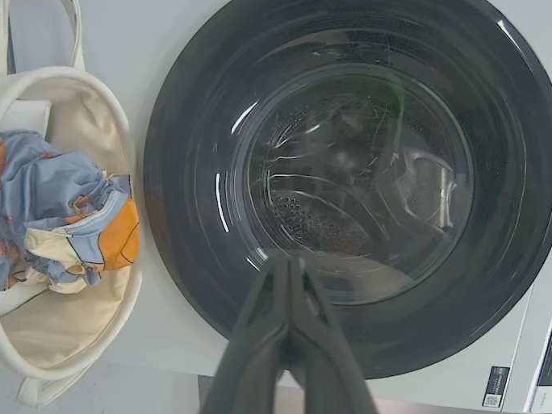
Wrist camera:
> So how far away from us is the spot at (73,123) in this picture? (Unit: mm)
It's 457 mm away.
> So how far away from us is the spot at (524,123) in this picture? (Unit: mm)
It's 426 mm away.
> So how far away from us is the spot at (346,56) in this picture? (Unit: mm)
It's 479 mm away.
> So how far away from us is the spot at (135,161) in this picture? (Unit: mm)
It's 504 mm away.
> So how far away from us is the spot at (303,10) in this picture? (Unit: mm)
It's 441 mm away.
